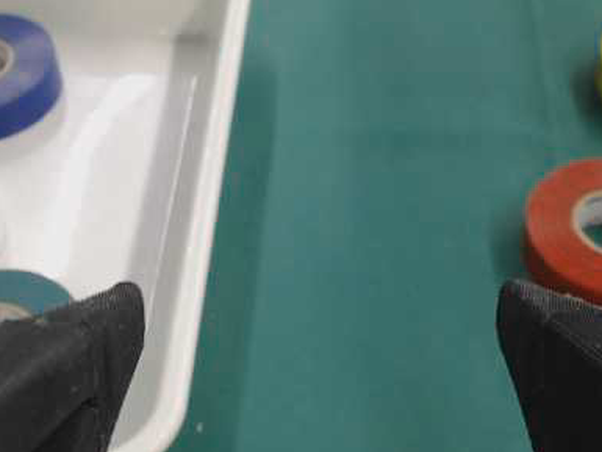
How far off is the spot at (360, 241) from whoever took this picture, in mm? 425 mm
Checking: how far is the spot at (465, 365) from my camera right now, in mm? 383 mm
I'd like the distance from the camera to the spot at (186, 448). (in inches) 14.3 in
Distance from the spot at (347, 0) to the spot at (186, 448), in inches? 10.8 in
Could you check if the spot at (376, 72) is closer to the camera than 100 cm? Yes
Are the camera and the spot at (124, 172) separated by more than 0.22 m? Yes
